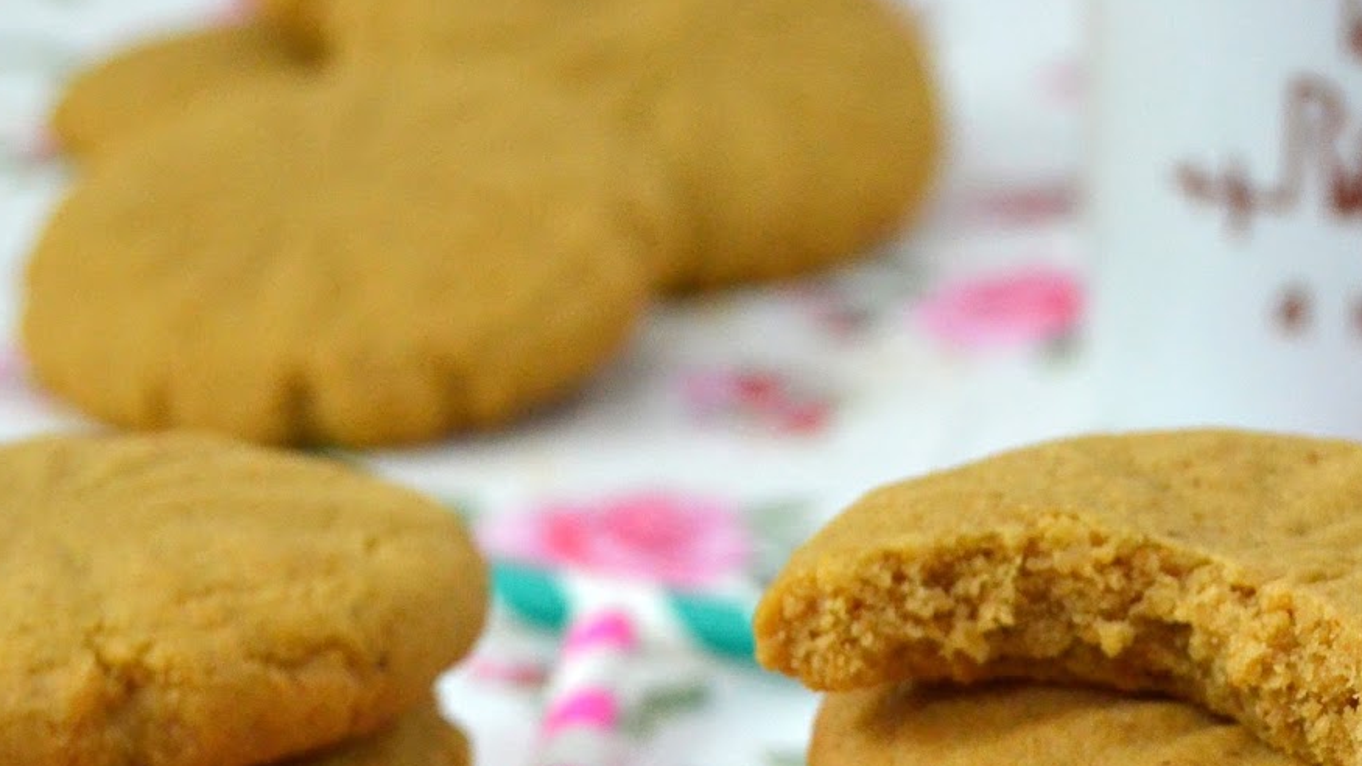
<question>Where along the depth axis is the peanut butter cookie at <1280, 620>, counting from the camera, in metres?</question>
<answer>Depth: 0.29 m.</answer>
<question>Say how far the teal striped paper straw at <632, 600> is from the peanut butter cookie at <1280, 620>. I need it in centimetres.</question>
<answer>It's about 13 cm.</answer>
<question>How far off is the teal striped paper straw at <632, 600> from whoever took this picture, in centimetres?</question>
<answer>Estimated at 41 cm.</answer>
